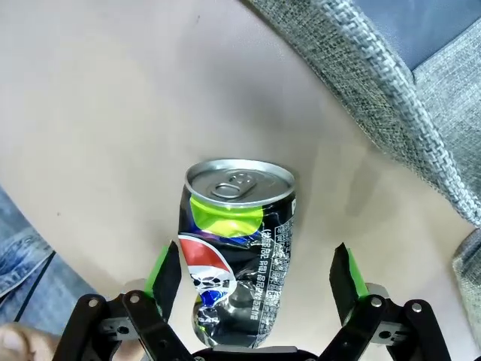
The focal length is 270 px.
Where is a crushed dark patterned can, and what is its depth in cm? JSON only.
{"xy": [239, 241], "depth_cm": 11.2}
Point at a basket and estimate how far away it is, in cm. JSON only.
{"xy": [391, 90], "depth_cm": 5.3}
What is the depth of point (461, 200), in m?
0.06
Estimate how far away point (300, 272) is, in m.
0.17
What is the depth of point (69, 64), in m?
0.13
